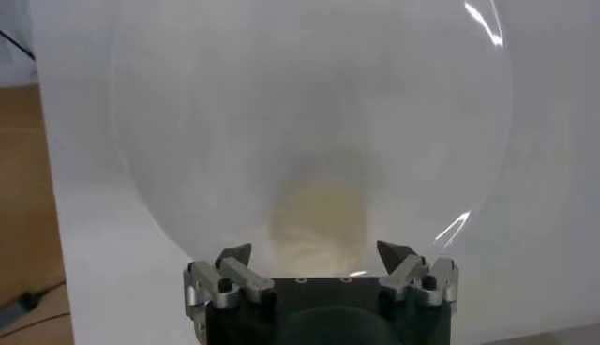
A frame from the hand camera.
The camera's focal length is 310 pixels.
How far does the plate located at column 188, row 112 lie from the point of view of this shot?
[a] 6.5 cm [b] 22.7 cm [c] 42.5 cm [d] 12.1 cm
[b]

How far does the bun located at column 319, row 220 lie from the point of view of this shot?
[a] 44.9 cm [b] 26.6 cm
[b]

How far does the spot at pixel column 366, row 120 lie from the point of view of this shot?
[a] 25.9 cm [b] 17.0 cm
[a]

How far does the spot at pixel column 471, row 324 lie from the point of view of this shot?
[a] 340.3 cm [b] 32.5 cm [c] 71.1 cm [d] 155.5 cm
[b]

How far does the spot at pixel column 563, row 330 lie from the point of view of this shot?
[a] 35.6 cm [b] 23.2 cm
[a]

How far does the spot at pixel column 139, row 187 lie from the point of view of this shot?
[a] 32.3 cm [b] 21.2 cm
[b]

